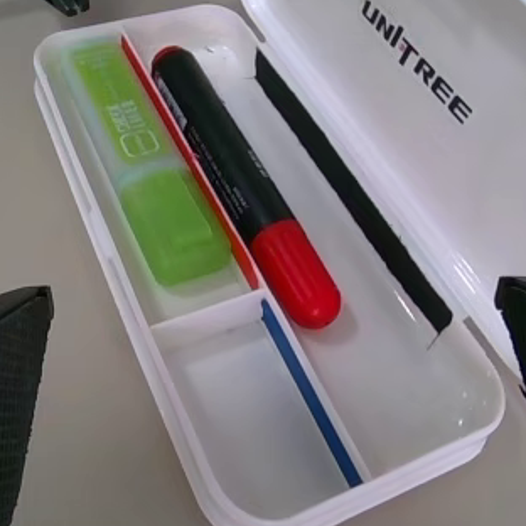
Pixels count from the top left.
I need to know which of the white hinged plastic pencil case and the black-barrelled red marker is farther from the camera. That's the black-barrelled red marker.
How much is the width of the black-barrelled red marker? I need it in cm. Best guess: 1.9 cm.
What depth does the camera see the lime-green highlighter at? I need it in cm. The camera is 23.7 cm from the lime-green highlighter.
